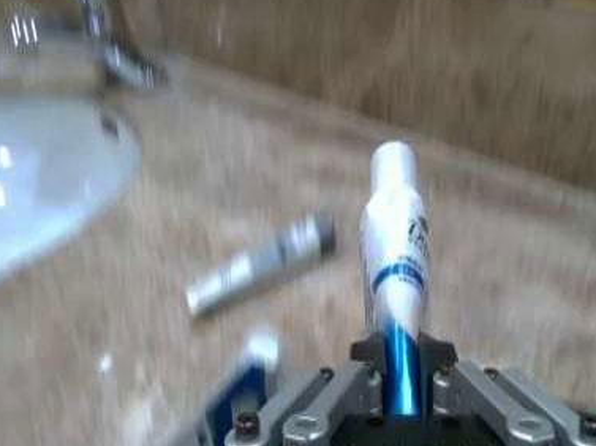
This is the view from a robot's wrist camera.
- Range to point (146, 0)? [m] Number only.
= 0.778
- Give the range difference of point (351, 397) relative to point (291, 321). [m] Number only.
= -0.212
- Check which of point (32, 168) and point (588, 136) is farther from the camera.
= point (32, 168)
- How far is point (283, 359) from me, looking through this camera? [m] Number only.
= 0.346
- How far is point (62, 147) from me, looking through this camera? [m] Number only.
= 0.719
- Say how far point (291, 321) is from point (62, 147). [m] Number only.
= 0.477
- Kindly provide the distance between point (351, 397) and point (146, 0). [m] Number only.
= 0.721
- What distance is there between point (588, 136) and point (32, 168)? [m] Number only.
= 0.639
